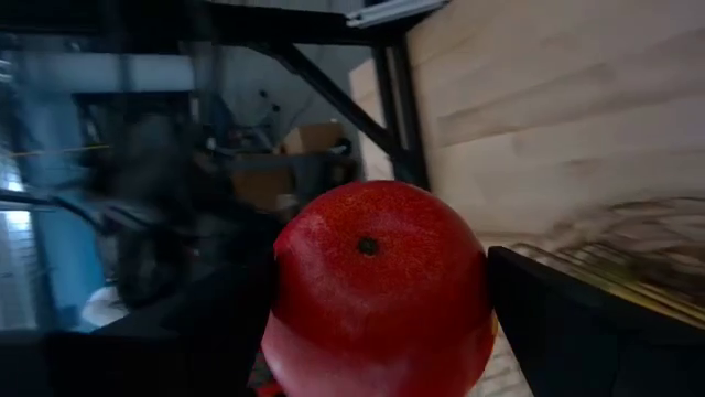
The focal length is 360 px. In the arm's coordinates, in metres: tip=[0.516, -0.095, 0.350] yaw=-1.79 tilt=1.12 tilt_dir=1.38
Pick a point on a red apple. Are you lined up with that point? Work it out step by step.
Red apple: at (380, 332)
Where the gripper would land, going straight down: (387, 264)
Error right in the image ≈ 0.021 m
Error up in the image ≈ -0.005 m
Image right, in the arm's axes = (cos(yaw), sin(yaw)) = (cos(-1.79), sin(-1.79)) = (-0.217, -0.976)
Image up, in the arm's axes = (-sin(yaw), cos(yaw)) = (0.976, -0.217)
Move = error right * image right + error up * image up = 0.021 * (-0.217, -0.976) + (-0.005) * (0.976, -0.217) = (-0.009, -0.019) m
New position = tip + move = (0.516, -0.095) + (-0.009, -0.019) = (0.507, -0.114) m
Distance to move = sqrt((-0.009)^2 + (-0.019)^2) = 0.021 m
Lined up (within 0.02 m)? 0.021 >= 0.02, so no
